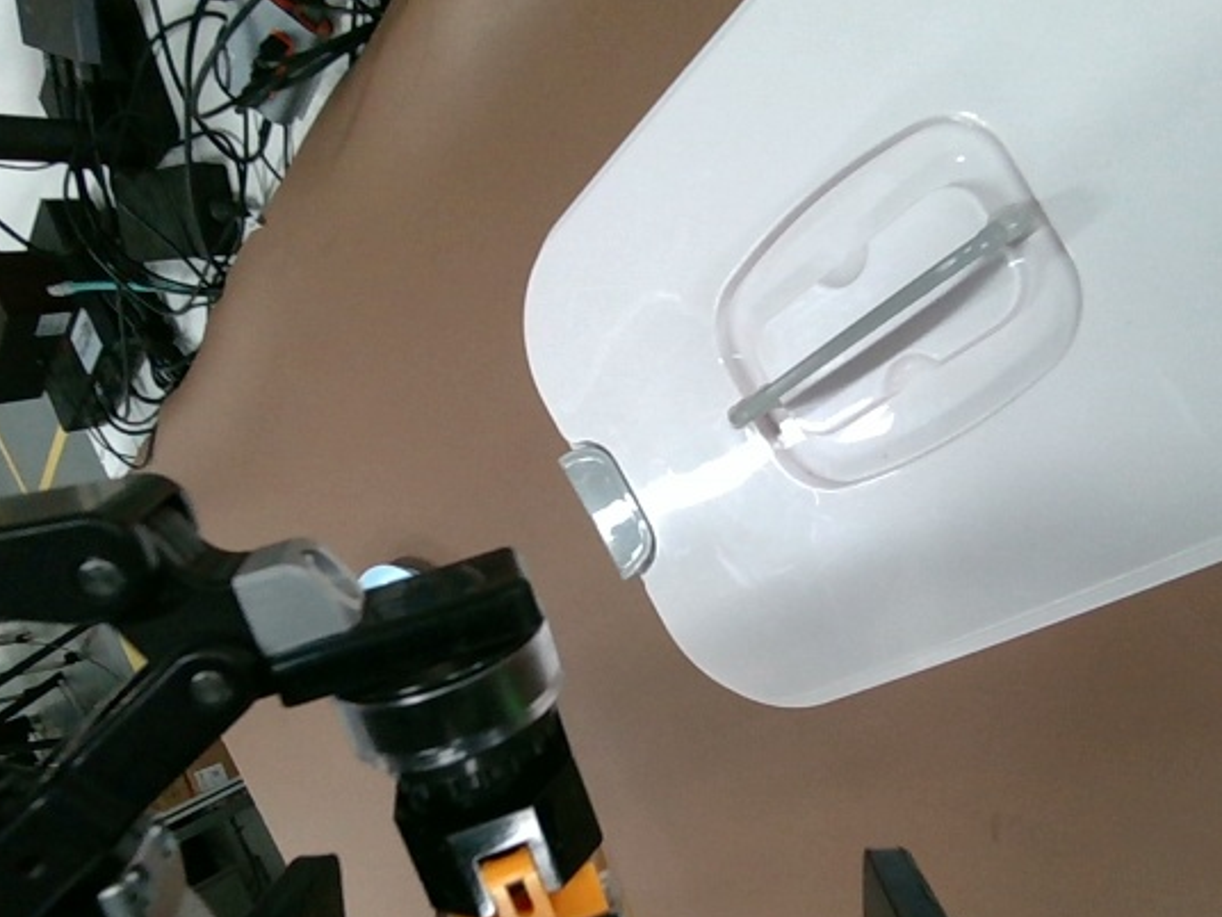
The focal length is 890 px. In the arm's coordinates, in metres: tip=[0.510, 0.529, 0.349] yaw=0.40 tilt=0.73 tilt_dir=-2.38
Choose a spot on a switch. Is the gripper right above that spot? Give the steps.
Switch: pixel (525, 890)
Where the gripper would land: (603, 867)
Offset right in the picture ≈ 0.012 m, ignoring height (the point only appears left of the landing spot because of the viewpoint)
Offset up in the picture ≈ 0.021 m, ignoring height (the point only appears below the landing spot because of the viewpoint)
Picture right, in the arm's axes = (cos(yaw), sin(yaw)) = (cos(0.40), sin(0.40)) = (0.921, 0.389)
Picture up, in the arm's axes = (-sin(yaw), cos(yaw)) = (-0.389, 0.921)
Move = offset right * picture right + offset up * picture up = 0.012 * (0.921, 0.389) + 0.021 * (-0.389, 0.921) = (0.003, 0.024) m
Target = tip + move = (0.510, 0.529) + (0.003, 0.024) = (0.513, 0.553) m
Distance to move = sqrt(0.003^2 + 0.024^2) = 0.024 m
Lined up (within 0.02 m)? 0.024 >= 0.02, so no
